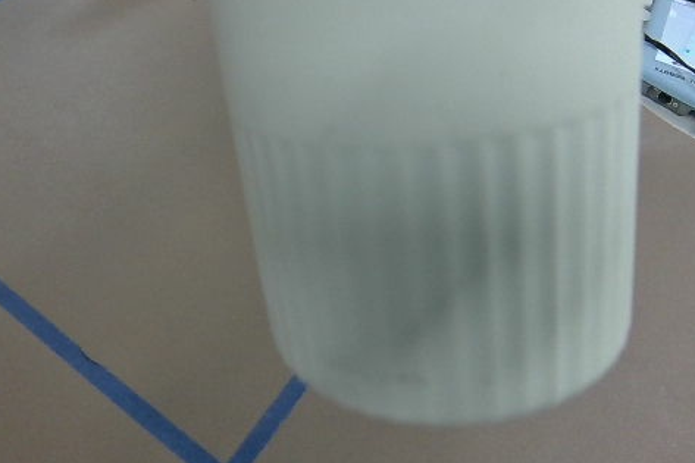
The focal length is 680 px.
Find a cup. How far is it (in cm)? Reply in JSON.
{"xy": [423, 3], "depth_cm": 13.2}
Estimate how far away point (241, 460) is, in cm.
32.1
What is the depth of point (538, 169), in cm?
14.6
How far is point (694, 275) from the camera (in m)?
0.43
